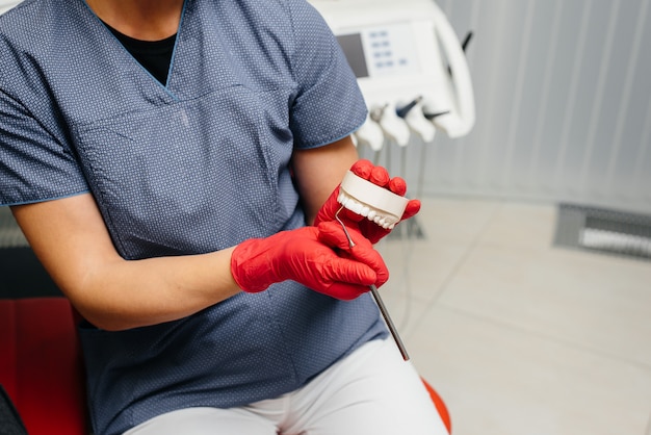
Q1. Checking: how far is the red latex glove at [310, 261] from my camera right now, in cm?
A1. Close to 111.4 cm.

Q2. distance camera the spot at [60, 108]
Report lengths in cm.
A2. Roughly 116.5 cm from the viewpoint.

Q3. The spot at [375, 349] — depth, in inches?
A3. It's 53.0 in away.

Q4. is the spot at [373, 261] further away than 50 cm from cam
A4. Yes

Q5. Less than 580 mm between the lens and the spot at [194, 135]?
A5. No

